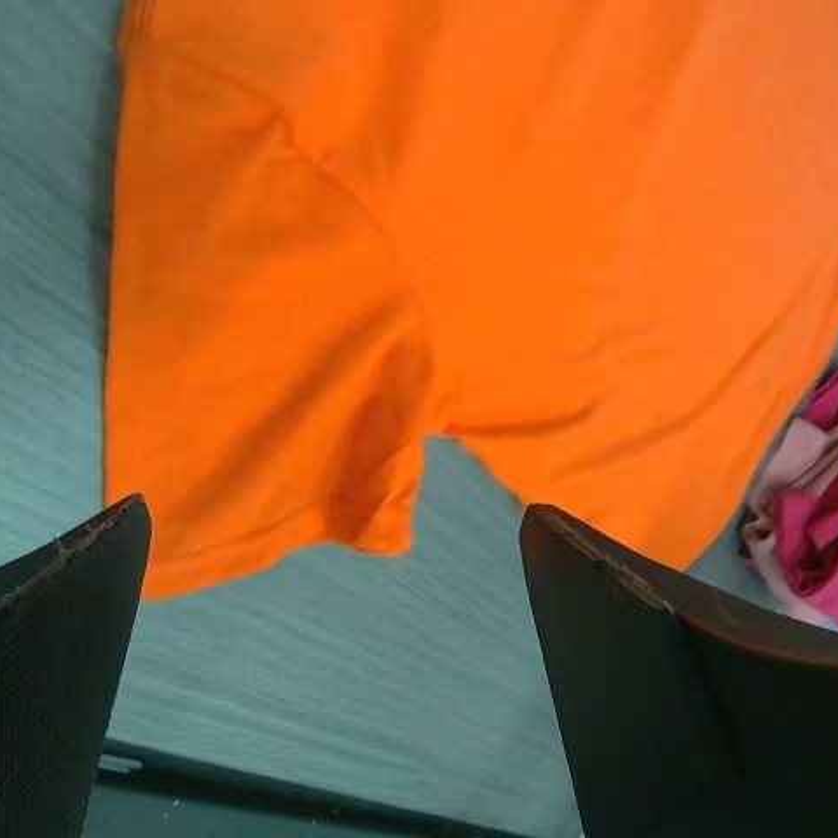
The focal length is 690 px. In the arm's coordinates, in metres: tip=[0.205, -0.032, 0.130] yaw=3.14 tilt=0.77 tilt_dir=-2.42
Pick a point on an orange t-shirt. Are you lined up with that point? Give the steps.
Orange t-shirt: at (573, 236)
Spot straight below the gripper: (142, 370)
Gap right in the image ≈ 0.225 m
Gap up in the image ≈ 0.028 m
Image right, in the arm's axes = (cos(yaw), sin(yaw)) = (cos(3.14), sin(3.14)) = (-1.000, 0.002)
Image up, in the arm's axes = (-sin(yaw), cos(yaw)) = (-0.002, -1.000)
Move = gap right × image right + gap up × image up = 0.225 × (-1.000, 0.002) + 0.028 × (-0.002, -1.000) = (-0.225, -0.028) m
New position = tip + move = (0.205, -0.032) + (-0.225, -0.028) = (-0.020, -0.060) m
Length of the move = √((-0.225)² + (-0.028)²) = 0.227 m
Lined up (within 0.02 m)? 0.227 ≥ 0.02, so no
